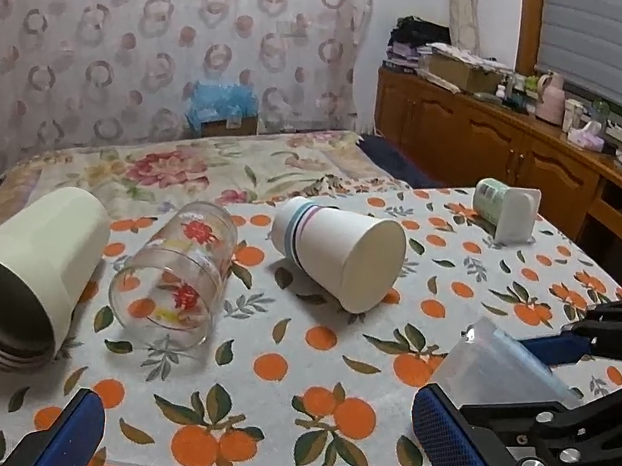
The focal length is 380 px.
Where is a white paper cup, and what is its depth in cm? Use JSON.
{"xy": [343, 250], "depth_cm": 23.5}
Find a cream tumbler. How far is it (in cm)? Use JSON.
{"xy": [27, 272], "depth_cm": 18.1}
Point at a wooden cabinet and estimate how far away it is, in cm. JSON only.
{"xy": [476, 139], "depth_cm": 144.3}
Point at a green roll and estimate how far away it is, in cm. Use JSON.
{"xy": [507, 207], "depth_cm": 33.4}
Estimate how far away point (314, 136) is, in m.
1.473
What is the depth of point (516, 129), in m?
1.211
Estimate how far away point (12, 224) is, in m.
0.209
